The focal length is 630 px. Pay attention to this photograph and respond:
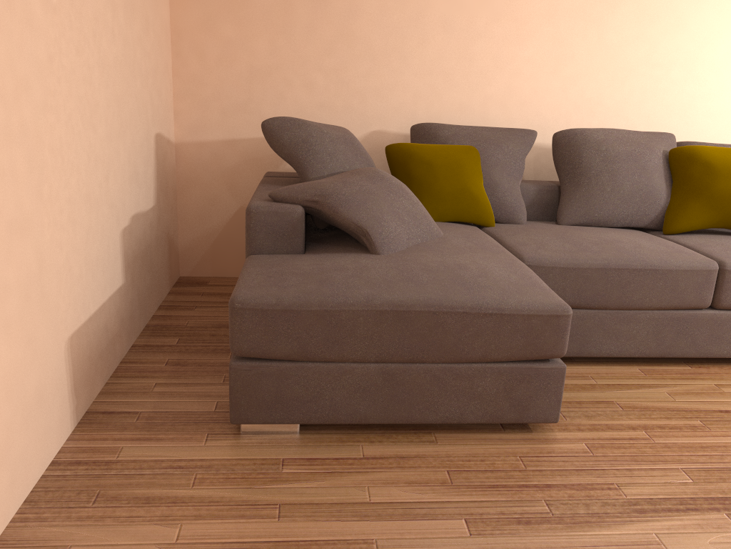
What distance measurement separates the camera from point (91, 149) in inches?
98.2

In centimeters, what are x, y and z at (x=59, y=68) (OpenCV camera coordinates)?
(-105, -71, 217)

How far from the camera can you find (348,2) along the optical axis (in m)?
3.92

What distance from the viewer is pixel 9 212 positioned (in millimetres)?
1822

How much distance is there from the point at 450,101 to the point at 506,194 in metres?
0.83

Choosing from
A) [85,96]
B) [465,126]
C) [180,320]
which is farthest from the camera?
[465,126]

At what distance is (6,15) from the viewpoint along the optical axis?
178 centimetres

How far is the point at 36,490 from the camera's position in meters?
2.01

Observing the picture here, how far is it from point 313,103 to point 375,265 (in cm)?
188

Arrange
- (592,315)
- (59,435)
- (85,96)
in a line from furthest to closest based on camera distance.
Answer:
(592,315)
(85,96)
(59,435)

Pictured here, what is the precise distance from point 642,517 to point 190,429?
63.0 inches

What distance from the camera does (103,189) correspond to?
2.65 metres

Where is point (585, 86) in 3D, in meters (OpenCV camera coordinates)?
(1.45, -1.24, 4.18)

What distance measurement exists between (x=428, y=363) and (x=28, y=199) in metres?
1.45

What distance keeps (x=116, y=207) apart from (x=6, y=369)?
1180mm

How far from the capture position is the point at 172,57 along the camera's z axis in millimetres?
3917

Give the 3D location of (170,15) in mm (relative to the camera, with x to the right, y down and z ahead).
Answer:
(-1183, -1574, 3850)

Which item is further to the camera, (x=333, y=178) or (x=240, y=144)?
(x=240, y=144)

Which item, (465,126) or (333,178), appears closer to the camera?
(333,178)

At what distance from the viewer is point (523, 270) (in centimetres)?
269

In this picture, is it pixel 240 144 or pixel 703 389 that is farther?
pixel 240 144

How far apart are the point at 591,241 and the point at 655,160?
89 centimetres

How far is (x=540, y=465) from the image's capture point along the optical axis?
227 centimetres
